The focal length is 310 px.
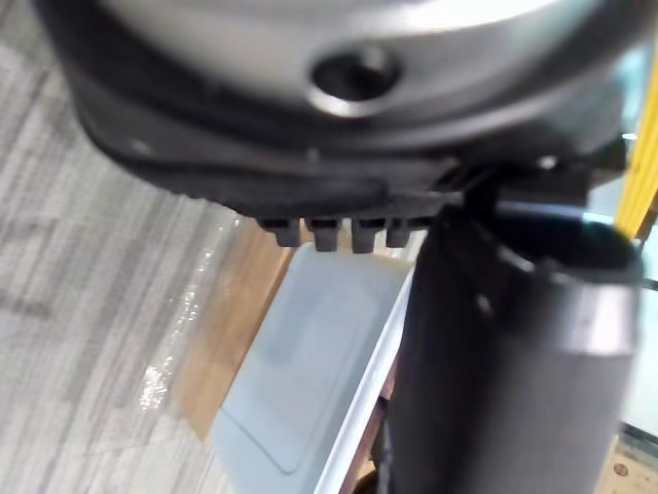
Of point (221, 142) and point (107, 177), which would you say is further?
point (107, 177)

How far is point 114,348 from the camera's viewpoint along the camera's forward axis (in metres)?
0.73

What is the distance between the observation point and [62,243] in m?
0.59

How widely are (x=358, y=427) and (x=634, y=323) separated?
1.744 feet

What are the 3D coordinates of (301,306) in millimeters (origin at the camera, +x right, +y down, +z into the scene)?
(-99, 77, 665)

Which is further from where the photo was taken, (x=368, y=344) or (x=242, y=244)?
(x=242, y=244)

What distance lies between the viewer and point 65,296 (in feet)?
2.06

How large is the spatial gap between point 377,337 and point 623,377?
0.48 metres

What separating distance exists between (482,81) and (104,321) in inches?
34.39

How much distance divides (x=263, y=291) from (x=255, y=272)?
0.207 feet

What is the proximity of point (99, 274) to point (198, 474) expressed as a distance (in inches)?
31.30

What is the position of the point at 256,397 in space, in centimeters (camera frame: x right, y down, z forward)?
(-19.3, 26.8, 66.2)

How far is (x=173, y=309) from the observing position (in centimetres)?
80.0

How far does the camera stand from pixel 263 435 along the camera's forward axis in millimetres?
613

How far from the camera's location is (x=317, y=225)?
4.62 inches

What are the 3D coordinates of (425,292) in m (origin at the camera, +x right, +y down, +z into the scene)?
(0.015, 0.005, 0.063)

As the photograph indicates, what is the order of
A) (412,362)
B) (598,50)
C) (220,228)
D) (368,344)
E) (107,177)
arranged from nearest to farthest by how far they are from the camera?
(598,50) → (412,362) → (368,344) → (107,177) → (220,228)

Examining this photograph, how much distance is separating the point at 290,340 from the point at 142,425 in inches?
21.65

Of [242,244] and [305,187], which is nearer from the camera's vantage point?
[305,187]

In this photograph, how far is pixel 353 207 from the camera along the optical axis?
0.07 m

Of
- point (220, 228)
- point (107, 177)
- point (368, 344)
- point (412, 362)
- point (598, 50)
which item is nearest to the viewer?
point (598, 50)

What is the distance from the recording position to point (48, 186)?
55.3cm

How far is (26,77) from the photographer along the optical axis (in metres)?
0.48
